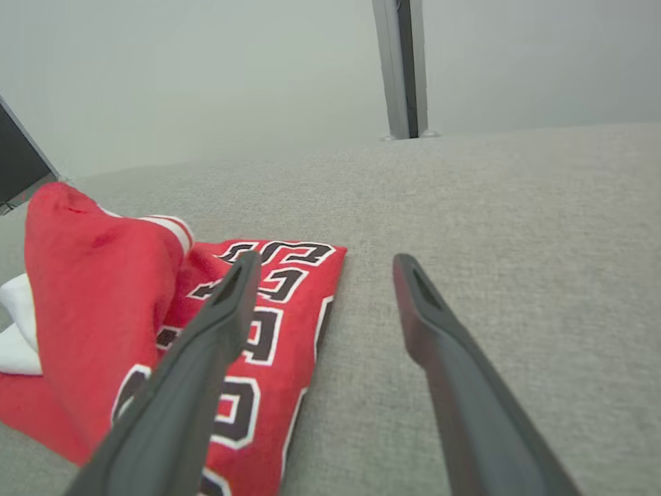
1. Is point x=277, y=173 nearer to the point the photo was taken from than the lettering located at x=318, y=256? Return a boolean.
false
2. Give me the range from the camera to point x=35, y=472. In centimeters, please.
15.2 cm.
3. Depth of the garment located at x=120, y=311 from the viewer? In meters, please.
I'd say 0.146 m.
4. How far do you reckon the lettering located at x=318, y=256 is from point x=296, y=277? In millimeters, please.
~22 mm
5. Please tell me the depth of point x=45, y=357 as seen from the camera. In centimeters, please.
Its depth is about 15.3 cm.
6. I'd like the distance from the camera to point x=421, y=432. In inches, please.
About 5.1 in from the camera.
